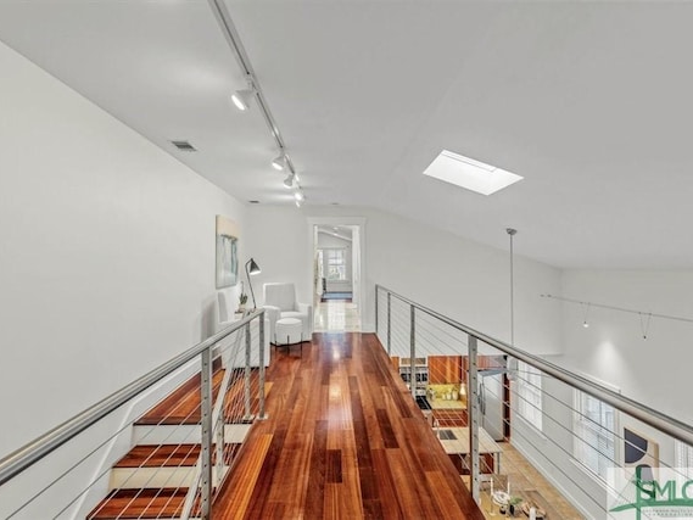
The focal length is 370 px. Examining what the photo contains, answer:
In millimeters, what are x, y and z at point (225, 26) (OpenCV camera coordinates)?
(-524, -1014, 1578)

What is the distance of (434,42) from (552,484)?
7149mm

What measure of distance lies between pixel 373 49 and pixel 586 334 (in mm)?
6169

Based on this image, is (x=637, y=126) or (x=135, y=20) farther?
(x=637, y=126)

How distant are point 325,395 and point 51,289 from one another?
7.81ft

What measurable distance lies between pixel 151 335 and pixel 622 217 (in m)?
4.31

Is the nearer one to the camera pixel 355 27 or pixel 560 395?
pixel 355 27

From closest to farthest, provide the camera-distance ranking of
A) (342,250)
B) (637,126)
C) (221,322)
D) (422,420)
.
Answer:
(637,126) → (422,420) → (221,322) → (342,250)

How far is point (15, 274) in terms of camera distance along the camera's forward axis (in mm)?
1910

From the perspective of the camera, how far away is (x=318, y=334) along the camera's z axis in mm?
6459

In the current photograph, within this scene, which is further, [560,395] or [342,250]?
[342,250]

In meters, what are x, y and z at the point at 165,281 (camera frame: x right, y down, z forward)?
(-1.81, 0.22, 3.62)

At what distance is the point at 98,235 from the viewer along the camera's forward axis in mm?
2584

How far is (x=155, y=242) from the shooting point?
3429 mm

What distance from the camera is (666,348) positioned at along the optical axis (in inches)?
174

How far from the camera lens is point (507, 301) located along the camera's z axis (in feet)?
22.4

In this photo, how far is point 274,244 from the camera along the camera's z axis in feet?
22.0

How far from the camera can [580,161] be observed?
2.54 meters

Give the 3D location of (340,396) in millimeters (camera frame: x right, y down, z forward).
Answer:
(-61, 1310, 3511)

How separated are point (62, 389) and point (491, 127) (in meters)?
3.26

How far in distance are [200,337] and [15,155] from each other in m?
2.98

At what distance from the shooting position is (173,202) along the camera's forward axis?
3.82 metres

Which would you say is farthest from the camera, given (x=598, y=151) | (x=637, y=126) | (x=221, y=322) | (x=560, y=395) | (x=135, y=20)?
(x=560, y=395)
